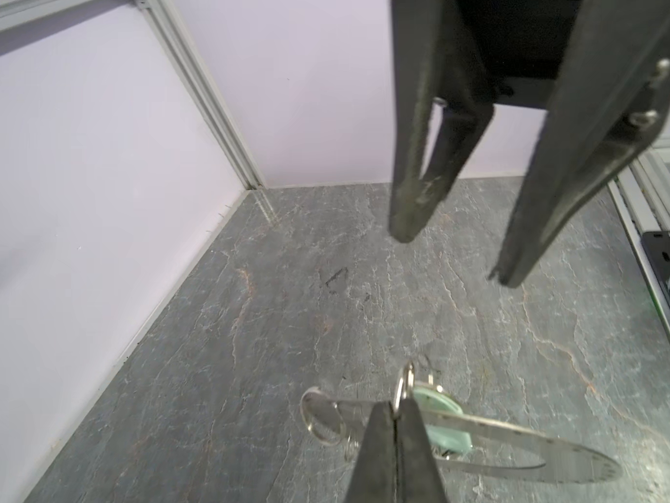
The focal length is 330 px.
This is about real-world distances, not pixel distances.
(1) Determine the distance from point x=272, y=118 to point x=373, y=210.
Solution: 0.289 m
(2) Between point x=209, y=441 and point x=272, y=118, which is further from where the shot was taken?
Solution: point x=272, y=118
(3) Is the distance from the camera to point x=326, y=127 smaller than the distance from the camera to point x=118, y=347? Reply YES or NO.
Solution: NO
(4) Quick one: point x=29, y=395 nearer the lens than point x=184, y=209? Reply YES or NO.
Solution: YES
